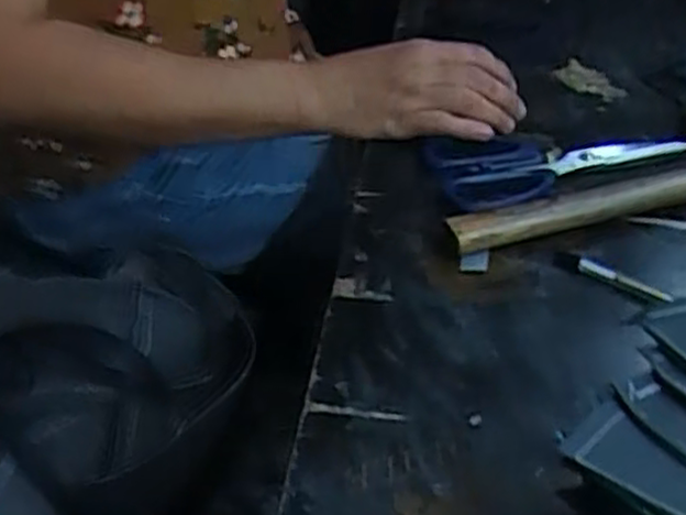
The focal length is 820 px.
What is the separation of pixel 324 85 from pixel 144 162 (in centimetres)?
18.7

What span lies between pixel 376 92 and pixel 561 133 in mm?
135

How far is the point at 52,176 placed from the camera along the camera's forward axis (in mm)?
730

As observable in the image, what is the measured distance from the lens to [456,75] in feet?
1.804

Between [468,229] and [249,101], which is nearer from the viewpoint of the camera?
[468,229]

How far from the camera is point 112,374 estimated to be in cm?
47.9

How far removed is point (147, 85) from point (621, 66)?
0.360 m

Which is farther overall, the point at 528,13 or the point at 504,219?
the point at 528,13

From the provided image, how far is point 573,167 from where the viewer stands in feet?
1.758

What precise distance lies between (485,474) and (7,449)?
0.903 feet

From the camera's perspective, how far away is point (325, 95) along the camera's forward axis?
2.002 feet

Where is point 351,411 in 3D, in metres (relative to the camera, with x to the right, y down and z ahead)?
(0.004, 0.075, 0.404)

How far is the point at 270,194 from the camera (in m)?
0.701

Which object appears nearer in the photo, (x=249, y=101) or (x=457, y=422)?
(x=457, y=422)

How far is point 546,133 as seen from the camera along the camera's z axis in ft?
1.884

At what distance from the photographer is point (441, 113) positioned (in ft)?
1.806

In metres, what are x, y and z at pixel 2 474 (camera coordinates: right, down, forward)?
(-0.191, 0.122, 0.466)

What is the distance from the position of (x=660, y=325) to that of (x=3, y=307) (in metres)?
0.385

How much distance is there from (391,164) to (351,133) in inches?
2.06

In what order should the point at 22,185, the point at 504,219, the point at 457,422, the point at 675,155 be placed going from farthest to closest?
the point at 22,185 > the point at 675,155 > the point at 504,219 > the point at 457,422

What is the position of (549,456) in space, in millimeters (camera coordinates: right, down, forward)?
(96, 92, 381)

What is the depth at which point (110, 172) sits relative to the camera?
709 mm

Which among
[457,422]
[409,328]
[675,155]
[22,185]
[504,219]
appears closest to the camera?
[457,422]
